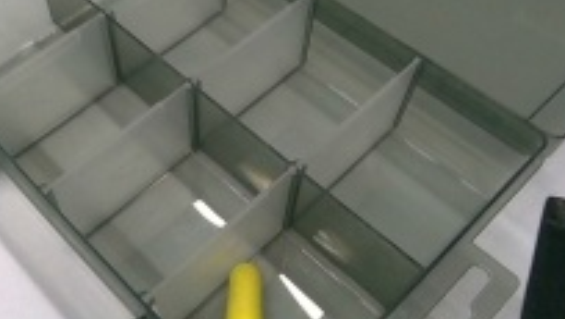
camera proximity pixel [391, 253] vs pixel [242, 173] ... pixel [391, 253]
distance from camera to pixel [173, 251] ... 21 cm
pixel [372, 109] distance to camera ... 21 cm
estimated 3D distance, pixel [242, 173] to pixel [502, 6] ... 15 cm
